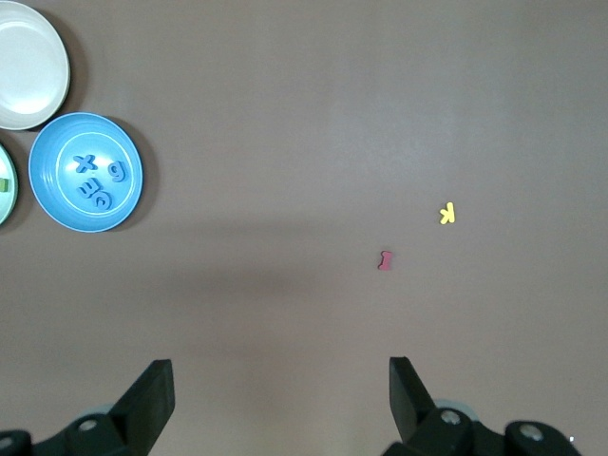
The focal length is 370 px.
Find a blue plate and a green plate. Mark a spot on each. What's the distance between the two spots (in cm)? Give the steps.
Blue plate: at (85, 163), depth ~ 62.2 cm
Green plate: at (7, 190), depth ~ 63.8 cm
Difference across the image ~ 15.5 cm
Depth difference = 63.8 - 62.2 = 1.6 cm
Distance = sqrt(difference across the image**2 + depth difference**2) = sqrt(15.5**2 + 1.6**2) = 15.6 cm
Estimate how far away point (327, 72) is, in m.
0.582
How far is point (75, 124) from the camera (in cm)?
61.0
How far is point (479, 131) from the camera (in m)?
0.578
